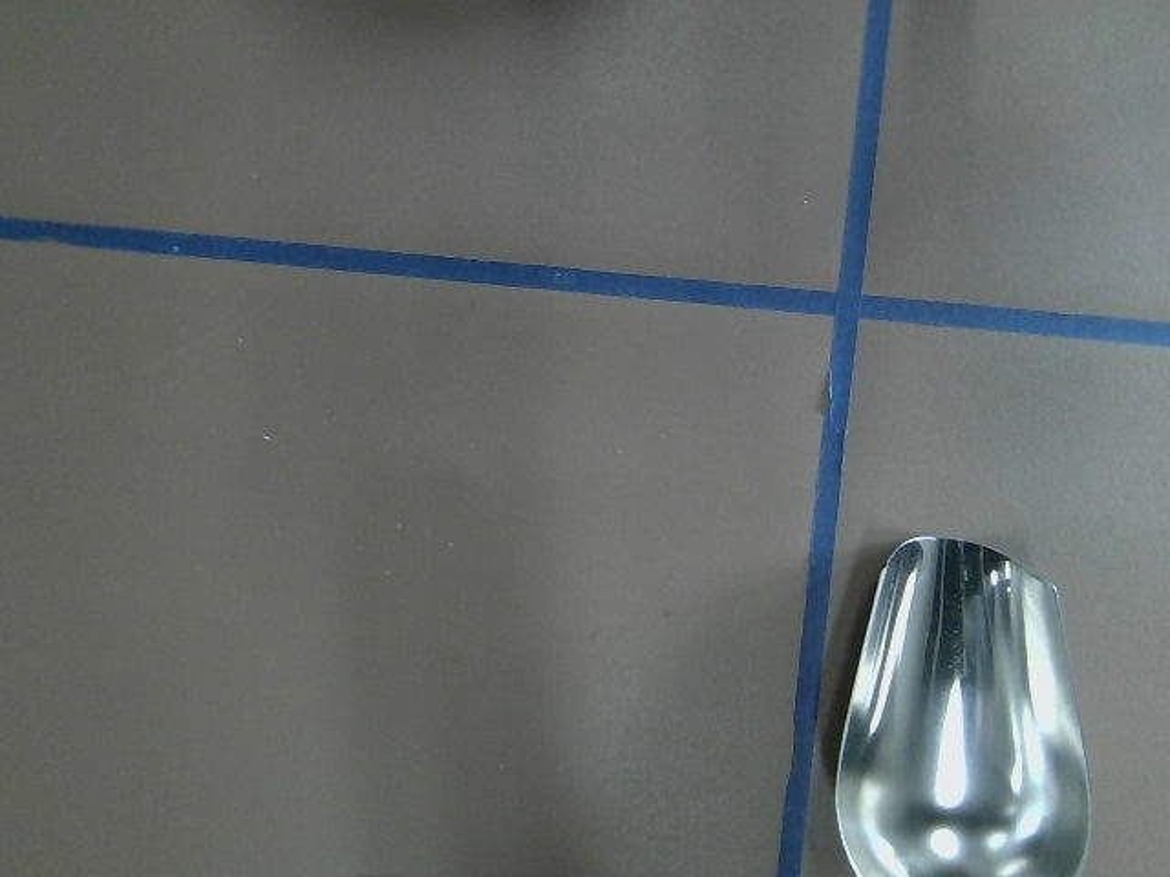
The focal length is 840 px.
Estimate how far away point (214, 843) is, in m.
0.363
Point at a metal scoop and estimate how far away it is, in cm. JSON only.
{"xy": [958, 731], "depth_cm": 33.8}
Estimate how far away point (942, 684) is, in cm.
34.0
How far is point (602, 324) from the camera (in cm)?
35.5
